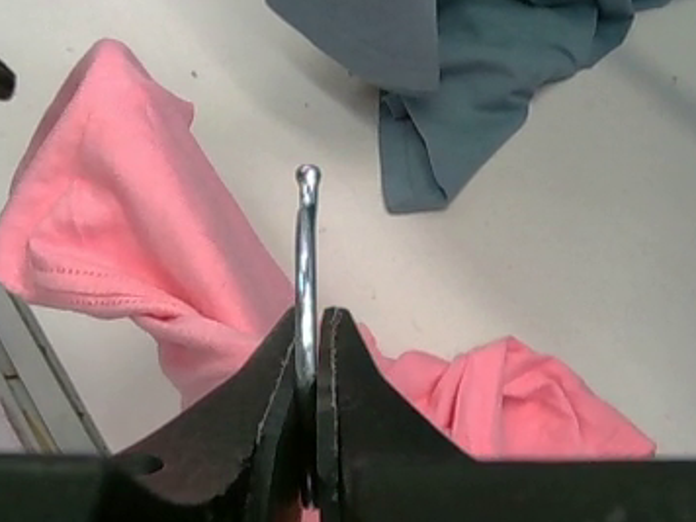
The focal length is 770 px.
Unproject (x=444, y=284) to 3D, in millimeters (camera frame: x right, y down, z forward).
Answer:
(69, 16, 545)

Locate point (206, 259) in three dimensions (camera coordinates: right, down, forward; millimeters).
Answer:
(-37, -1, 200)

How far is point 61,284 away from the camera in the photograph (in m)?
0.204

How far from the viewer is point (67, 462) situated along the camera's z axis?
3.4 cm

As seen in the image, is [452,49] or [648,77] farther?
[648,77]

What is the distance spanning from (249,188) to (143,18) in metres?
0.227

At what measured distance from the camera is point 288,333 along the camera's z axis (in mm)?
126

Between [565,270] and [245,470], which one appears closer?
[245,470]

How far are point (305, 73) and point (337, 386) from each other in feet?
1.916

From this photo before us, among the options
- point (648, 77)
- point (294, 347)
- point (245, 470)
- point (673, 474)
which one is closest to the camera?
point (673, 474)

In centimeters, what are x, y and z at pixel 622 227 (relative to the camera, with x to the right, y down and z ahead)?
(20.3, -2.5, 56.5)

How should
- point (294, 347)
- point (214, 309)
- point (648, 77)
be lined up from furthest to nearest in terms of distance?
point (648, 77), point (214, 309), point (294, 347)

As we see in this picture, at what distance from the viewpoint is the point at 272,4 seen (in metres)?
0.528

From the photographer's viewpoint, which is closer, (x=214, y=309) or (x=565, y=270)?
(x=214, y=309)

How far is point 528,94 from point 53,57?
1.364 ft

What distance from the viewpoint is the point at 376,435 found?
0.085 meters

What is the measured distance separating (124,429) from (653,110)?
1.561 ft

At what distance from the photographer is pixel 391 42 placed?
0.498 meters

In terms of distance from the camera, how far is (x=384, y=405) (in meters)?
0.094

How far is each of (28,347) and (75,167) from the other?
14.15 inches

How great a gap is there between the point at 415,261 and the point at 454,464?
52.3 cm

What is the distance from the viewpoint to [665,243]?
55.7 centimetres

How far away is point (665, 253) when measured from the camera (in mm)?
553
